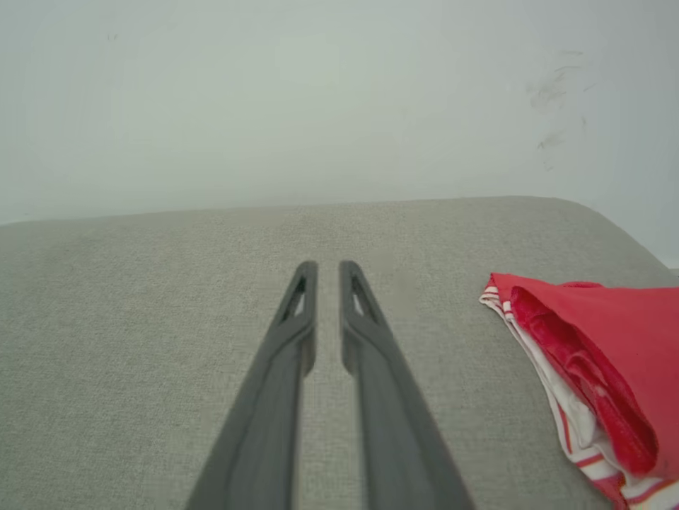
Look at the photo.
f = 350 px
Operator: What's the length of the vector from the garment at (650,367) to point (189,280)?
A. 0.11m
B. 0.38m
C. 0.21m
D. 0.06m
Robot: B. 0.38m
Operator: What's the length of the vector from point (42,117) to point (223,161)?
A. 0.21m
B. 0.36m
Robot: B. 0.36m
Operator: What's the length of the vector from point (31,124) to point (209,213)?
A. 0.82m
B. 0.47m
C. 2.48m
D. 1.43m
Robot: B. 0.47m
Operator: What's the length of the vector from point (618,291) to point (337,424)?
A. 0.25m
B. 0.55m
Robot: A. 0.25m
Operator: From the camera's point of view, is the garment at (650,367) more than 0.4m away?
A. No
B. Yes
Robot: A. No
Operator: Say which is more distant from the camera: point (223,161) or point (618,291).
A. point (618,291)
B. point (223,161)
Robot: B. point (223,161)
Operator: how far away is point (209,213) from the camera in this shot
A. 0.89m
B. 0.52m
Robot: B. 0.52m
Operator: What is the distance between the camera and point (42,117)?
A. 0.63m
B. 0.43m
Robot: A. 0.63m
